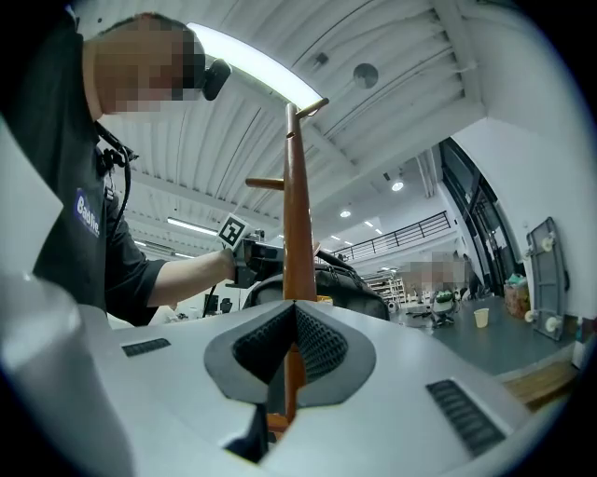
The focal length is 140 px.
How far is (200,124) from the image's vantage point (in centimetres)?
112.2

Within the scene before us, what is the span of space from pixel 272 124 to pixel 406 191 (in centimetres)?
546.1

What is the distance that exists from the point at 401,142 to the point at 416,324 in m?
3.663

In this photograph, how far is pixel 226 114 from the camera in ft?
3.582

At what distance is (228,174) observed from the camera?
1.862 metres

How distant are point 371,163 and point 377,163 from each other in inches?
2.93

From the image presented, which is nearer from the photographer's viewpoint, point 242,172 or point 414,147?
point 414,147

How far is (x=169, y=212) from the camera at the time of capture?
8.401 feet

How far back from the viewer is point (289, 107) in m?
0.297

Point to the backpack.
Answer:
(347, 285)

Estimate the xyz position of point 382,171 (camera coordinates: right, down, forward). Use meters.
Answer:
(1.137, -0.840, 1.607)

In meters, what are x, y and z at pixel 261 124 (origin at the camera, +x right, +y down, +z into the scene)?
(-0.378, -1.189, 1.259)

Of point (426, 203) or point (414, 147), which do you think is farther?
point (426, 203)

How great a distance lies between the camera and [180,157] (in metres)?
1.447

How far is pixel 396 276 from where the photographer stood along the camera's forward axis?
503.4 centimetres

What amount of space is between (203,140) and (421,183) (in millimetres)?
6457

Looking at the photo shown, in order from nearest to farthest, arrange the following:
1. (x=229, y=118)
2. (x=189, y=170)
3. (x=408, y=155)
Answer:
(x=229, y=118), (x=408, y=155), (x=189, y=170)

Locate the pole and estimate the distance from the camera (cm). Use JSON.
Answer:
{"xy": [297, 215], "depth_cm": 15.5}

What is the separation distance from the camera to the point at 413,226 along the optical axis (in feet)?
14.944
